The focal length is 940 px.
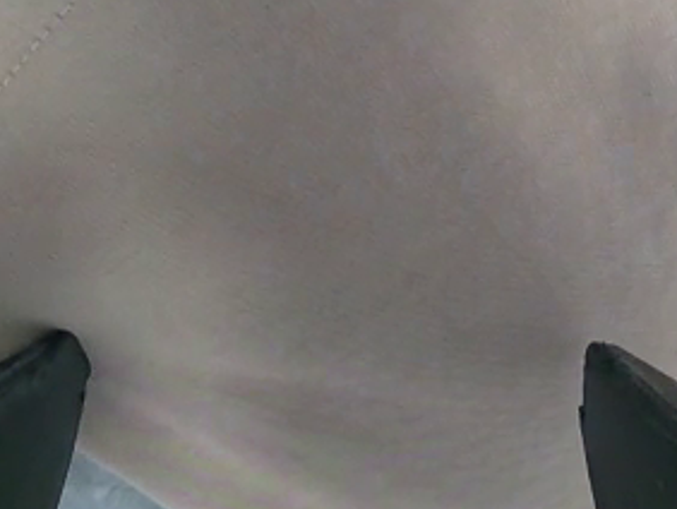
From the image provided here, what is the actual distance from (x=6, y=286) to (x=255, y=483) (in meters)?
0.056

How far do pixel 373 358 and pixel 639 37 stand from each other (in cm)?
6.5

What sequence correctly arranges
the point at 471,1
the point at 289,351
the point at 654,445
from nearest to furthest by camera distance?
the point at 654,445, the point at 471,1, the point at 289,351

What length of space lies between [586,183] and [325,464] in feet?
0.219

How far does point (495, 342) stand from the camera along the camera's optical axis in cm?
15.8

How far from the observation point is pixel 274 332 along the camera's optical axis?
0.500ft

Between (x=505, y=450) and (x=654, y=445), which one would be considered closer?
(x=654, y=445)

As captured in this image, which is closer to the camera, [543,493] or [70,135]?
[70,135]

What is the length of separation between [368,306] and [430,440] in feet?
0.098

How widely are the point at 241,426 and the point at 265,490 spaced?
0.63 inches

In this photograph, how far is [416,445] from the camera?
0.166 m

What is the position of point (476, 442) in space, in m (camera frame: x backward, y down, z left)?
(-0.167, 0.033, -0.025)

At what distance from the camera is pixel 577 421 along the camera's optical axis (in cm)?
16.7

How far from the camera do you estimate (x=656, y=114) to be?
141 millimetres

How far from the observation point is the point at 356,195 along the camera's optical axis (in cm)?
14.4

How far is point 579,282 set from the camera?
154 mm

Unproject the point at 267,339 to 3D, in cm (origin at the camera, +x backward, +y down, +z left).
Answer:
(-15.3, 1.4, 1.1)

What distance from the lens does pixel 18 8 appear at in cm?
12.8

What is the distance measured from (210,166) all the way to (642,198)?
67 mm

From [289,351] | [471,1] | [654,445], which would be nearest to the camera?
[654,445]

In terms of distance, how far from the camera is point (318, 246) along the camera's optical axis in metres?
0.147

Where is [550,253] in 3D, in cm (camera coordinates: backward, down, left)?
(-15.0, 0.0, -3.4)
